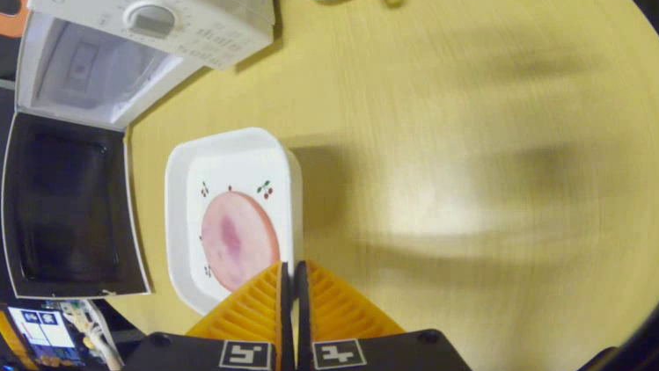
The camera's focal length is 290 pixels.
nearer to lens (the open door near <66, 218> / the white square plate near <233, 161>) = the white square plate
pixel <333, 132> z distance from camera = 22.2 cm
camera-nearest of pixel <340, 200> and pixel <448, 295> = pixel <448, 295>
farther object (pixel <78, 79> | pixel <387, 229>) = pixel <78, 79>
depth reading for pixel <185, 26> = 17.7 cm
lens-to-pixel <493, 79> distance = 15.8 cm
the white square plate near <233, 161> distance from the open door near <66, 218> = 38.2 cm
